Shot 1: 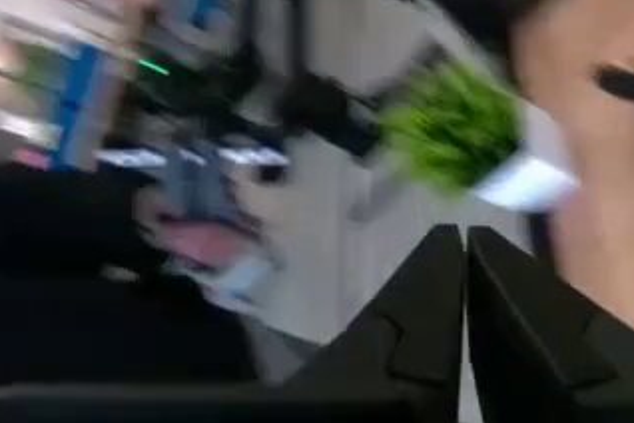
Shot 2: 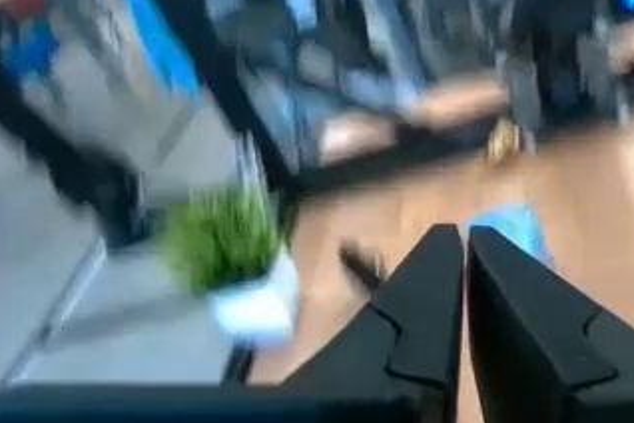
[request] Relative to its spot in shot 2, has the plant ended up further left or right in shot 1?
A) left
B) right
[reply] B
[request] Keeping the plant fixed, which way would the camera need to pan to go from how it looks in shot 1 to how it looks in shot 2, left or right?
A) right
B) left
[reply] A
